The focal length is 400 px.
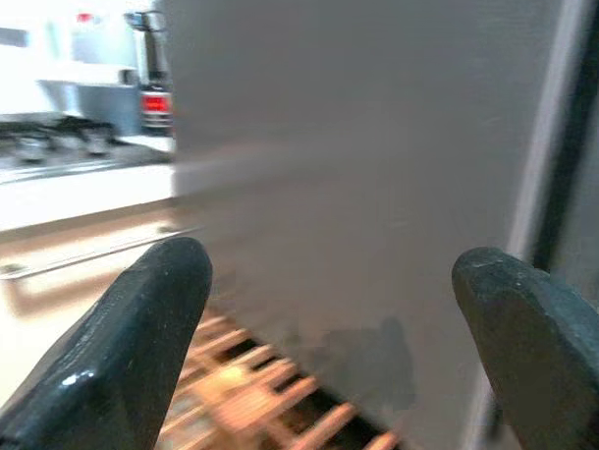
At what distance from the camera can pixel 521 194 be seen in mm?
205

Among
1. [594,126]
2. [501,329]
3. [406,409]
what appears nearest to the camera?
[501,329]

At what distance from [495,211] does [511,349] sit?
0.517ft

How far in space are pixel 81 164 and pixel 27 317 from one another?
189mm

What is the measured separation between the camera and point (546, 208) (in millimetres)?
206

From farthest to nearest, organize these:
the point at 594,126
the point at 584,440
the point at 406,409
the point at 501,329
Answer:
the point at 406,409 > the point at 594,126 > the point at 501,329 > the point at 584,440

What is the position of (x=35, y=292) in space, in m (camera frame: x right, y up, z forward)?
(-0.302, -0.077, 0.456)

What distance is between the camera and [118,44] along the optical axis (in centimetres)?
82.5

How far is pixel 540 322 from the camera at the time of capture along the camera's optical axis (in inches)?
2.67

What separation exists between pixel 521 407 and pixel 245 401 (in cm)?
31.7

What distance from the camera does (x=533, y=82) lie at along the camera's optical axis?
0.610 feet

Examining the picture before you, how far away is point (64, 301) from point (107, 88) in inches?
20.96

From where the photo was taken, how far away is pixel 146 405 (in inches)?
2.67

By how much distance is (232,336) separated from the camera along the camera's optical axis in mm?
441

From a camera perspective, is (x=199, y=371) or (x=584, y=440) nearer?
(x=584, y=440)

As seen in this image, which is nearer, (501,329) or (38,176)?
(501,329)

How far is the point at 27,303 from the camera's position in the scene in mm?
454

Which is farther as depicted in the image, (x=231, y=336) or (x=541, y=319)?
(x=231, y=336)

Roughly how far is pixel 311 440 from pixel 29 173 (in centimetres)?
40.8

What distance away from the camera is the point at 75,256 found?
1.541ft

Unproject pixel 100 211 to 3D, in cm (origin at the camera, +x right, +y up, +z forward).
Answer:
(-23.8, 1.6, 47.7)

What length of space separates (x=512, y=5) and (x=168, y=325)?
0.668ft

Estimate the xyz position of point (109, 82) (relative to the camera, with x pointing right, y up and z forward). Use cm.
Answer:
(-39.0, 29.3, 81.1)
